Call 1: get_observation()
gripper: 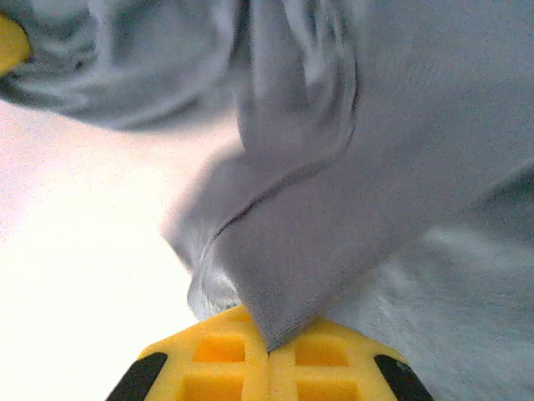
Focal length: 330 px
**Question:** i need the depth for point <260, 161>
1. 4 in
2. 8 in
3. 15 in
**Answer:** 2.

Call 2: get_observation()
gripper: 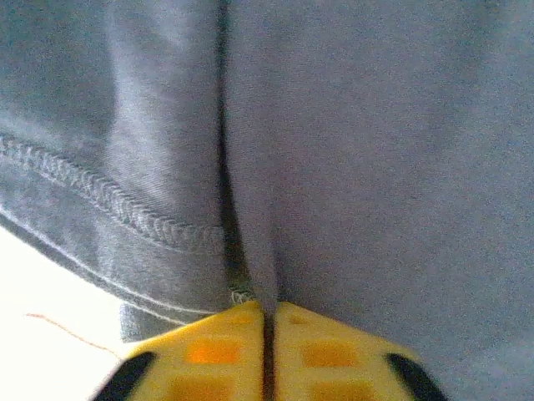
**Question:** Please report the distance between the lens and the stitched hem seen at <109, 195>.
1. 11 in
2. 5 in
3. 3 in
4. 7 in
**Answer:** 3.

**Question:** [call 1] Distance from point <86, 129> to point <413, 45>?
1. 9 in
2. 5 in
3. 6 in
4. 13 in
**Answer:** 1.

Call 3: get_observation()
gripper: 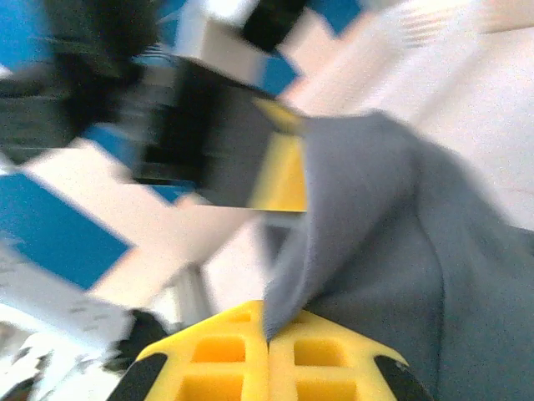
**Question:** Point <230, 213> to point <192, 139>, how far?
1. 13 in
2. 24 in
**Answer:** 2.

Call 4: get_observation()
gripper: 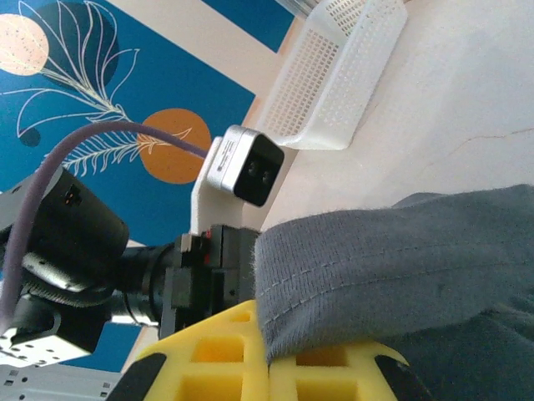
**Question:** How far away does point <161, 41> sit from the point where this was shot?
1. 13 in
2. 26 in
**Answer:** 2.

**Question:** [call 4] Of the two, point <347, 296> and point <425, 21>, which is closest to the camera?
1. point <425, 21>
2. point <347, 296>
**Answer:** 2.

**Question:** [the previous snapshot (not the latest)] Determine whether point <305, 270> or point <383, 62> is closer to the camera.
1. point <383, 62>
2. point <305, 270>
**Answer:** 2.

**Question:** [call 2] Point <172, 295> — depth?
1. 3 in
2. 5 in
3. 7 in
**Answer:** 1.

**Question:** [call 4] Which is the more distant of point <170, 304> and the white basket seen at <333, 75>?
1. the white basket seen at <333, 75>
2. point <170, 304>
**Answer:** 1.

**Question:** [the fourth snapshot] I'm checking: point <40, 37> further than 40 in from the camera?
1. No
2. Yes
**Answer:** 1.

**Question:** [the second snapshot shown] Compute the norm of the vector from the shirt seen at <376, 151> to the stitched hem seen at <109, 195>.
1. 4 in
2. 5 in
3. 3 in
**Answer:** 3.

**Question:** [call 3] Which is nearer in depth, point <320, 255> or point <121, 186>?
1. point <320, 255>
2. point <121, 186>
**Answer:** 1.

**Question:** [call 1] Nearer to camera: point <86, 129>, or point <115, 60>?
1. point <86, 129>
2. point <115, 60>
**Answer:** 2.

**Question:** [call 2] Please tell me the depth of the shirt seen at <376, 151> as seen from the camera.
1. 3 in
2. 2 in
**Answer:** 1.

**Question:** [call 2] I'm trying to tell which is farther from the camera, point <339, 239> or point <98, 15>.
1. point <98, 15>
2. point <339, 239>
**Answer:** 2.

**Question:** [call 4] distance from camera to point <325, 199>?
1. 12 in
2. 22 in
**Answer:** 2.

